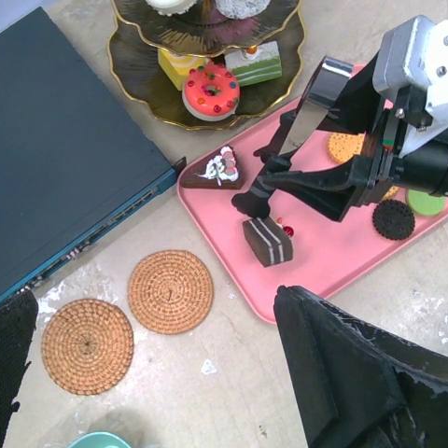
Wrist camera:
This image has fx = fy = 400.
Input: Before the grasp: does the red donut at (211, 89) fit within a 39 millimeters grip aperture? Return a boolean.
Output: False
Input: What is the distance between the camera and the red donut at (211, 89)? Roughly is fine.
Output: The depth is 47 centimeters.
